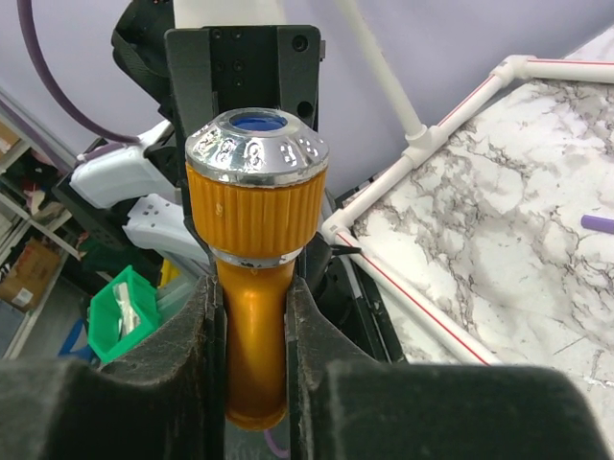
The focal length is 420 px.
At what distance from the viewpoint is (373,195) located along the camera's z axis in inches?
25.97

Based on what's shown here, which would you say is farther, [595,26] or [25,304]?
[25,304]

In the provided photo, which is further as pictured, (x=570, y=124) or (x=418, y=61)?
(x=418, y=61)

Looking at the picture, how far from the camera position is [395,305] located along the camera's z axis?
1.671 ft

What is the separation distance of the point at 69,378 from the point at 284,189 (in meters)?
0.074

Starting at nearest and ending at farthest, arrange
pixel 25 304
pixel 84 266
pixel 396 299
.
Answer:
pixel 396 299 → pixel 25 304 → pixel 84 266

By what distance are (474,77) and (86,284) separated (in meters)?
2.757

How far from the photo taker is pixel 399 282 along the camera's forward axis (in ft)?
1.649

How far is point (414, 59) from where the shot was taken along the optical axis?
2.174 ft

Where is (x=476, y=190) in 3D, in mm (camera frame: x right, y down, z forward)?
(220, -52, 560)

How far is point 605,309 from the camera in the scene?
378 mm

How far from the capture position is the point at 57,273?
7.848ft

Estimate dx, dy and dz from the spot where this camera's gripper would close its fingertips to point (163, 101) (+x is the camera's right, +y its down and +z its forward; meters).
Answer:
(-0.092, -0.118, 0.162)

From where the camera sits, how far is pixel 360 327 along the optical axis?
1.638 feet

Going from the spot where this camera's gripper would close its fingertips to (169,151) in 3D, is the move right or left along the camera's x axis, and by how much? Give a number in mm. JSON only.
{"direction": "left", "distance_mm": 107}

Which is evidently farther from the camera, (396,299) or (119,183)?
(396,299)

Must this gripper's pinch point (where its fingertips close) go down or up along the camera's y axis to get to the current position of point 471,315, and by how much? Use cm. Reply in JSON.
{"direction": "down", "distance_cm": 7.0}

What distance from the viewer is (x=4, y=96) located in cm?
58.7

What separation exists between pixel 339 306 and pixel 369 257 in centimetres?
8.8

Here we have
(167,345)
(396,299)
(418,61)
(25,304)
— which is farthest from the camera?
(25,304)

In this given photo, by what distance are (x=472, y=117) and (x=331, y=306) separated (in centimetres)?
38.4

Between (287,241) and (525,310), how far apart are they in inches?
15.08

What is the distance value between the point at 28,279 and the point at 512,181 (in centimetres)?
247.4

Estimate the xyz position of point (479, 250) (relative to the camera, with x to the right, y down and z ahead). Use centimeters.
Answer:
(19.7, 2.4, 49.5)

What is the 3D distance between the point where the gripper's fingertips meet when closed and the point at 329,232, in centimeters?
49.5

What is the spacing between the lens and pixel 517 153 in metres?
0.562

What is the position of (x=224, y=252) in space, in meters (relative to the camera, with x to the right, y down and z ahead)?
(-0.023, 0.006, 0.114)
